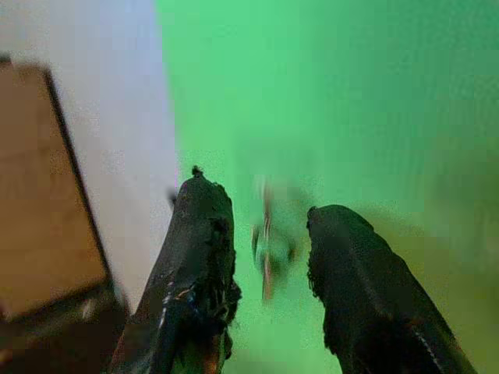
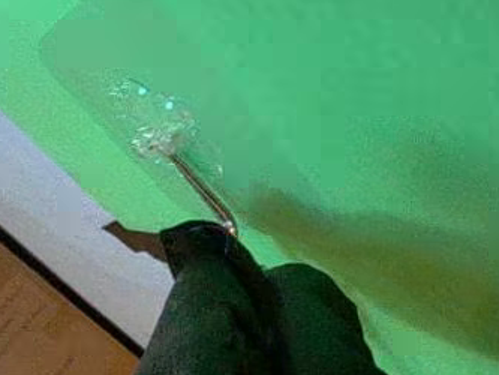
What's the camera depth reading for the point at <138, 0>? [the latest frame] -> 8.3 cm
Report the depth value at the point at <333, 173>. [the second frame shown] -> 8.8 cm
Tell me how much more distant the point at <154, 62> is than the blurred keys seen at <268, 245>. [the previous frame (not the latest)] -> 6.8 cm
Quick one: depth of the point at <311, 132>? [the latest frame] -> 8.3 cm
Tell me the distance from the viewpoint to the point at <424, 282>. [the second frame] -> 9.6 cm
